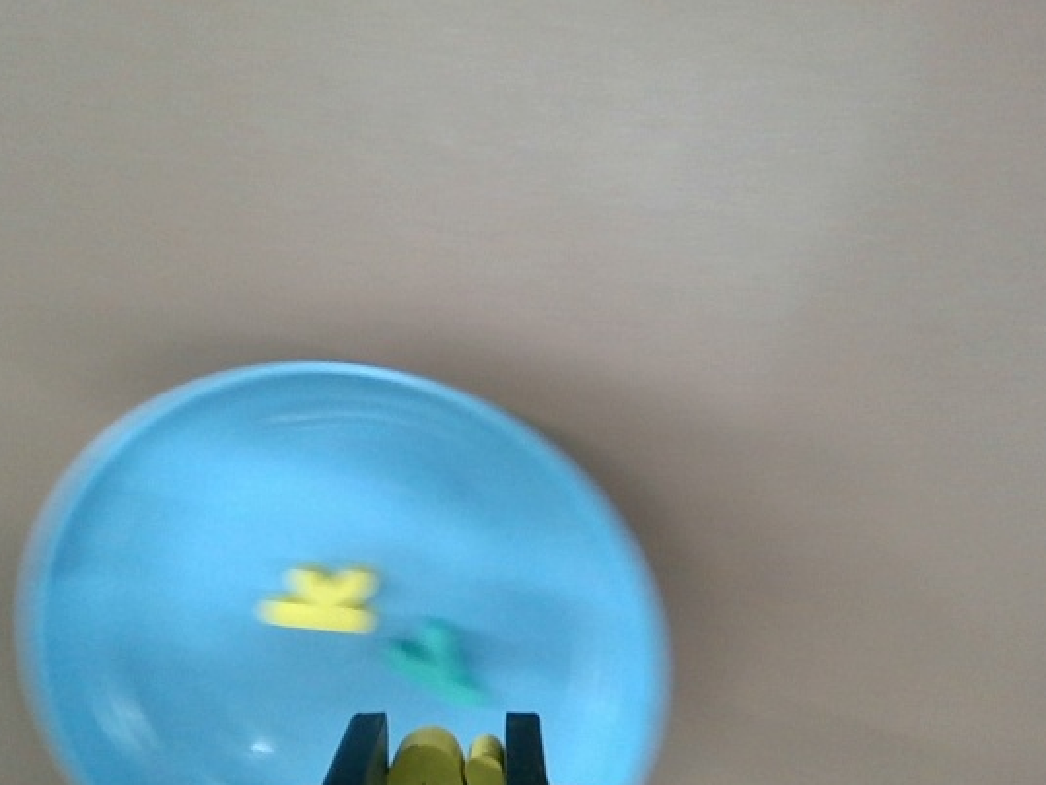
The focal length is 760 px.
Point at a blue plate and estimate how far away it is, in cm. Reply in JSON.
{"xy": [183, 708], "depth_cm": 25.8}
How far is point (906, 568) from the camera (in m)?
0.240
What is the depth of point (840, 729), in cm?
25.7
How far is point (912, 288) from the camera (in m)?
0.217
